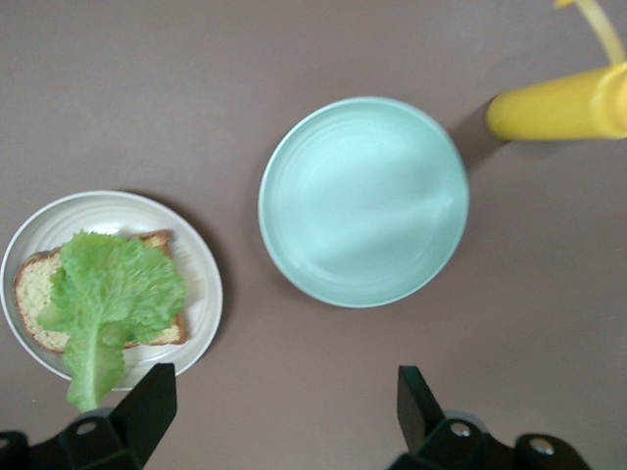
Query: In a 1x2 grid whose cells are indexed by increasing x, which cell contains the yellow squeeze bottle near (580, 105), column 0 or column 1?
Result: column 1
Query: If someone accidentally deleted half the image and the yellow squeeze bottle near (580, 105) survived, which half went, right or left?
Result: left
